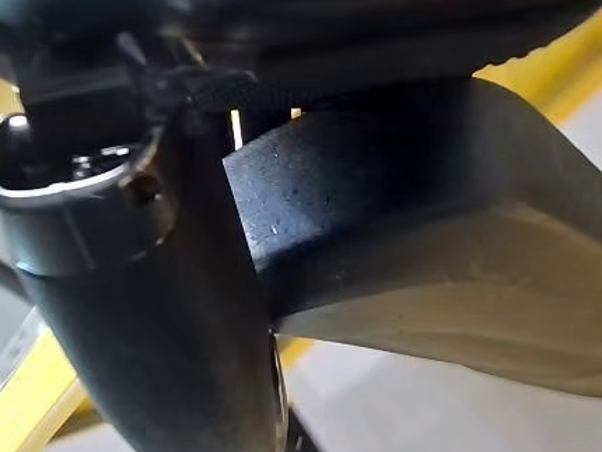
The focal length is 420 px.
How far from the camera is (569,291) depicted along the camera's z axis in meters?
0.116

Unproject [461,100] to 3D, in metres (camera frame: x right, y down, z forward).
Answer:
(0.034, -0.027, 0.093)

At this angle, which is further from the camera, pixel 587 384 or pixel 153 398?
pixel 587 384

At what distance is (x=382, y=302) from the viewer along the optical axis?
0.308 feet

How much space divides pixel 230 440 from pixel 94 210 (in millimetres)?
49

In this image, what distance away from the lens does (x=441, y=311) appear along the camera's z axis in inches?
4.18

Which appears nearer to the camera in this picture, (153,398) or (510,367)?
(153,398)

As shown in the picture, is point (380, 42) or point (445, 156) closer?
point (380, 42)

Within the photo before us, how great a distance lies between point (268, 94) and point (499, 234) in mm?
61

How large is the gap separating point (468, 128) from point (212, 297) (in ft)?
0.212

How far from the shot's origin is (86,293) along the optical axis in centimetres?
5.9

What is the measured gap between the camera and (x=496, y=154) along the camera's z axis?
94 millimetres

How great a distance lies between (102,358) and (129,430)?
0.019 metres

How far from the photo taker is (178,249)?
0.060 m

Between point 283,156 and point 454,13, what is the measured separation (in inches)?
2.33

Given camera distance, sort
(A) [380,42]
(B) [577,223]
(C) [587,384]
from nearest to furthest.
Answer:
(A) [380,42]
(B) [577,223]
(C) [587,384]

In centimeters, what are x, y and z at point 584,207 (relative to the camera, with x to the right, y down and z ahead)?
(7.2, -0.5, 11.2)

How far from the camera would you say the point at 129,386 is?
69mm

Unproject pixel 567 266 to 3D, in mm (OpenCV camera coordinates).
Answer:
(66, 10, 110)

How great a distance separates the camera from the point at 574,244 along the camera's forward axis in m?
0.107

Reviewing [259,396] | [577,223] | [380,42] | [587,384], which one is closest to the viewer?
[380,42]

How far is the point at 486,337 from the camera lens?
0.121m
